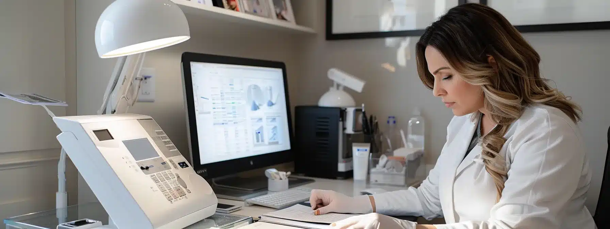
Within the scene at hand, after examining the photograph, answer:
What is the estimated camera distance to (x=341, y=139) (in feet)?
6.89

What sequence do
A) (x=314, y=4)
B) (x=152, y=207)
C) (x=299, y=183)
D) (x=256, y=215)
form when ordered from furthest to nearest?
1. (x=314, y=4)
2. (x=299, y=183)
3. (x=256, y=215)
4. (x=152, y=207)

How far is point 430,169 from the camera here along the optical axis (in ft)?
7.20

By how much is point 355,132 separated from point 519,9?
0.82 metres

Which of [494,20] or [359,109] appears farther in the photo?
[359,109]

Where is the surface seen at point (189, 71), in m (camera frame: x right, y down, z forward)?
(-0.37, -0.14, 1.58)

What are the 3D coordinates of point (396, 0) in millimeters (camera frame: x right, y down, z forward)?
(411, -513, 2262)

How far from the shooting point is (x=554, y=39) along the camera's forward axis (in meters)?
1.98

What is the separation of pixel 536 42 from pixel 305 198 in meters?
1.15

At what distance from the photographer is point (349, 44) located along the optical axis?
2379 millimetres

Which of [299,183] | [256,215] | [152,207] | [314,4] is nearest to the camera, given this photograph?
[152,207]

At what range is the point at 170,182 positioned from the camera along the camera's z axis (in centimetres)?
125

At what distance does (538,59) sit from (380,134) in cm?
106

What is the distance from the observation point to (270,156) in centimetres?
194

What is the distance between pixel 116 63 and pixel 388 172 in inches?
42.1

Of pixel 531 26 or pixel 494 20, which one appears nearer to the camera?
pixel 494 20

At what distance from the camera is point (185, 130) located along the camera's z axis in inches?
71.8

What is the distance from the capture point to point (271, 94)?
6.48 feet

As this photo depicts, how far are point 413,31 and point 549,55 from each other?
0.56 meters

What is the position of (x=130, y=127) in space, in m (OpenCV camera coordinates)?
(-0.45, 0.03, 1.28)

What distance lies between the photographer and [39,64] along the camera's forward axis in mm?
1507

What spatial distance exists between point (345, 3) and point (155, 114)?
1104mm

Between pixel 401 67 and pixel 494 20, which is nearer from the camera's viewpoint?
pixel 494 20
